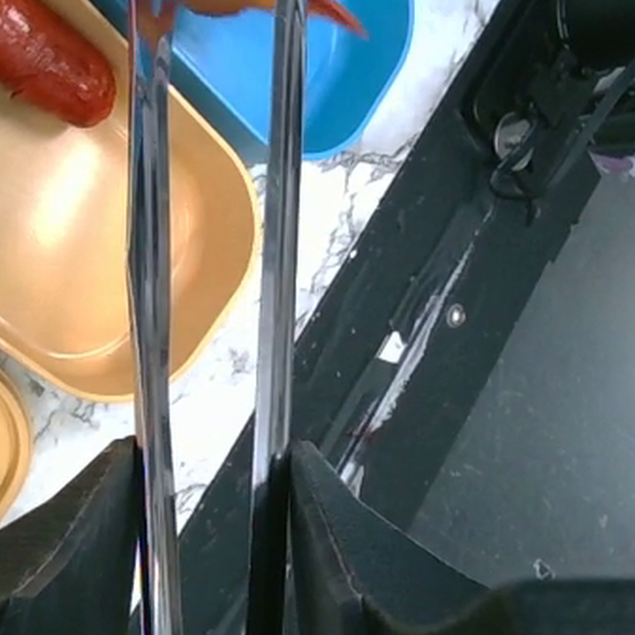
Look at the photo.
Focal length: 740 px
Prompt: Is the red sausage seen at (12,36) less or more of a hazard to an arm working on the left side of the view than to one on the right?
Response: more

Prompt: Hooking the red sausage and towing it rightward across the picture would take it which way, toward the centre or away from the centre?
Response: toward the centre

